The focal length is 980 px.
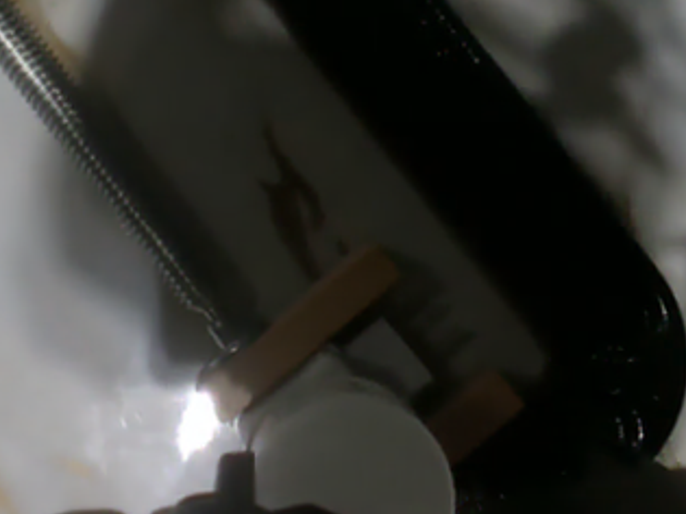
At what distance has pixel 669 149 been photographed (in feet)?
1.16

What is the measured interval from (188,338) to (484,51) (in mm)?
140

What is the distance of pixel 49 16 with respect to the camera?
33.3 cm

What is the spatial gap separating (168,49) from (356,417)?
0.543 feet

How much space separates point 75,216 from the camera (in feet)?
1.09

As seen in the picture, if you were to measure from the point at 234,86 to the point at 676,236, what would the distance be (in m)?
0.16

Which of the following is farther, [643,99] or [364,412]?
[643,99]

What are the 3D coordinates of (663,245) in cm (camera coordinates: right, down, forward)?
(11.0, -0.4, 35.3)

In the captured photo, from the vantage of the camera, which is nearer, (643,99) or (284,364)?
(284,364)

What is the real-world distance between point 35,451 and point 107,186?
3.70 inches

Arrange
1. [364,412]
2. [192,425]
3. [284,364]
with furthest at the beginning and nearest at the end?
[192,425]
[284,364]
[364,412]

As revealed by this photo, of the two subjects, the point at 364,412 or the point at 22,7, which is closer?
the point at 364,412

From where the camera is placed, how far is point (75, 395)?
331mm

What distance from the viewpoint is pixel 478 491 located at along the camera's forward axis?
327mm

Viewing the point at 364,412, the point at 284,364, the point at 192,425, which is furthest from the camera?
the point at 192,425

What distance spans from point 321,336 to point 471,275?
2.48 inches

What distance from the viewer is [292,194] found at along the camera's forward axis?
34.1cm

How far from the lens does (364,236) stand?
0.34 metres

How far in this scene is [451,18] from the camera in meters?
0.34

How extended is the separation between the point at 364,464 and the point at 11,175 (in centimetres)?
17.3

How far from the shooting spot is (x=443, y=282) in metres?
0.35

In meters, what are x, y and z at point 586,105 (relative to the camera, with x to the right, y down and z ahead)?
(0.084, -0.053, 0.351)

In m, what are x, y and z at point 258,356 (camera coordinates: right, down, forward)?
(-0.027, 0.032, 0.313)
